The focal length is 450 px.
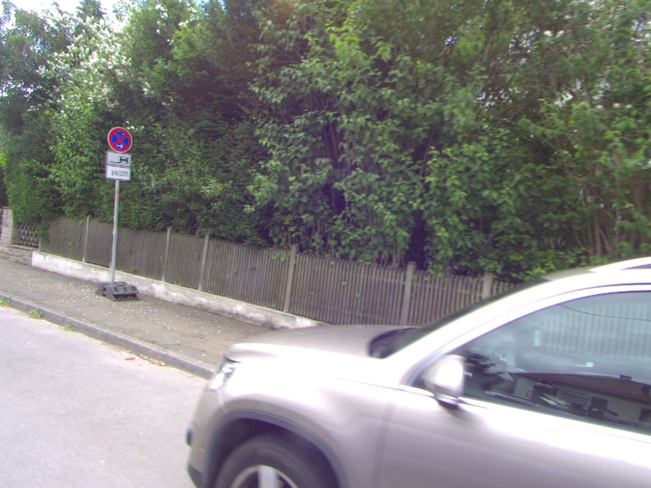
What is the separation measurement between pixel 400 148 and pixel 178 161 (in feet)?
13.9

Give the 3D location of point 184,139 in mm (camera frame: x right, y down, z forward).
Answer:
(-2387, -1709, 7788)

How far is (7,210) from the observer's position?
38.4 feet

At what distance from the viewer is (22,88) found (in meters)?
11.8

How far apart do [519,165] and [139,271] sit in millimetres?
6981

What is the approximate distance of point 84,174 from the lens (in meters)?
9.28

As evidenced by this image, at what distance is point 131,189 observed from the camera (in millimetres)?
8608

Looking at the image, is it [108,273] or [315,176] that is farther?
[108,273]

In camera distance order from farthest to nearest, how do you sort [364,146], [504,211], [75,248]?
[75,248], [364,146], [504,211]

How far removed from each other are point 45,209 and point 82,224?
1148 mm

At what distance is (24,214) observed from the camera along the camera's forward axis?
35.8 ft

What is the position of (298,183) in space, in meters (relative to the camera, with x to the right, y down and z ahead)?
(-0.38, -0.81, 6.40)

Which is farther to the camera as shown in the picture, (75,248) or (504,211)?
(75,248)

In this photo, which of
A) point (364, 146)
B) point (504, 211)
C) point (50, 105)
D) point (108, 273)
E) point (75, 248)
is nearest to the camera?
point (504, 211)

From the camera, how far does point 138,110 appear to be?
8511 mm

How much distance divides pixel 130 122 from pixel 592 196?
25.3 feet

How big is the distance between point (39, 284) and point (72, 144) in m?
2.85

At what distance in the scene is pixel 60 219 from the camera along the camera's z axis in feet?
34.4

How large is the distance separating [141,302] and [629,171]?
24.0ft

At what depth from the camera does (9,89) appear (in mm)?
11518

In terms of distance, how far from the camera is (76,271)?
32.2 feet

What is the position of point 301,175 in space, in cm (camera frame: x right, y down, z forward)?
(-32, -92, 632)

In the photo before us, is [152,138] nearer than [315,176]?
No
